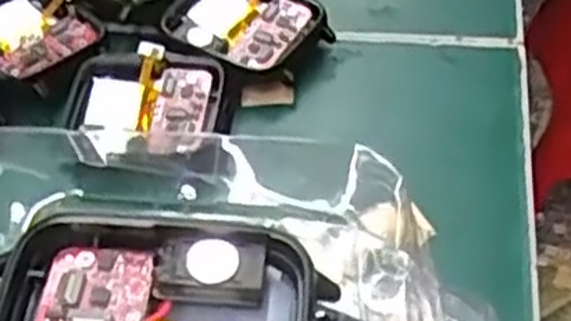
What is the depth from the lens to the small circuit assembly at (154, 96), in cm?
25.1
